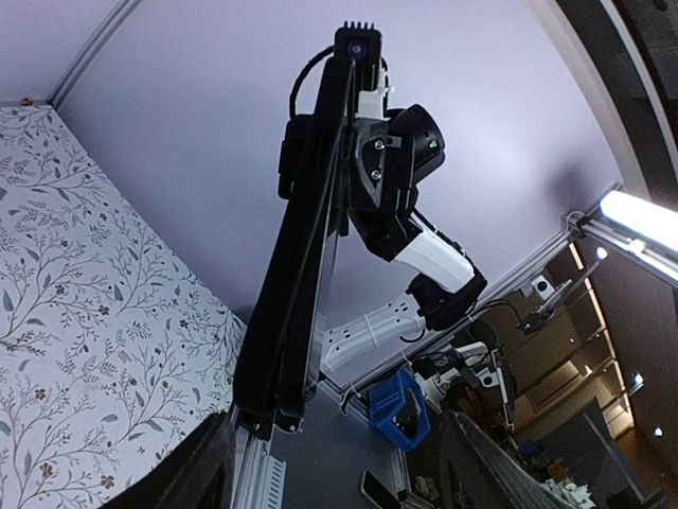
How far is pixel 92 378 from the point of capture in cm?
36.6

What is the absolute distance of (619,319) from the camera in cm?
335.5

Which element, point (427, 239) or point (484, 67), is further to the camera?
point (484, 67)

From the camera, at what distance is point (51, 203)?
18.35 inches

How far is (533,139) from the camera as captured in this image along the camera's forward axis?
683mm

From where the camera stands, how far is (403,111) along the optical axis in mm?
342

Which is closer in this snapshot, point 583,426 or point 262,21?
point 262,21

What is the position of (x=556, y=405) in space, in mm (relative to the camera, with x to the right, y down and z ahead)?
(3101, 2188, 4101)

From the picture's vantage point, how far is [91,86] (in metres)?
0.62

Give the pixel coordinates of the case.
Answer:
[290, 266]

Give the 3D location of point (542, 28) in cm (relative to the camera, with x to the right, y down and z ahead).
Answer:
(45.5, -48.6, 60.1)

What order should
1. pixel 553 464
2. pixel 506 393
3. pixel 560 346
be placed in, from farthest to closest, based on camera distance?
pixel 560 346
pixel 553 464
pixel 506 393

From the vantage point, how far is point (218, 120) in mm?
665

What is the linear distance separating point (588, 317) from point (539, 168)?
4.24 m

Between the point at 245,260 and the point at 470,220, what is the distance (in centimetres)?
49.6

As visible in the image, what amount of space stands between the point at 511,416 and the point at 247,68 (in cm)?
89.7

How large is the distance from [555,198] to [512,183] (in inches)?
4.98

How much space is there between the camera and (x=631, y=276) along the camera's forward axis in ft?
9.13
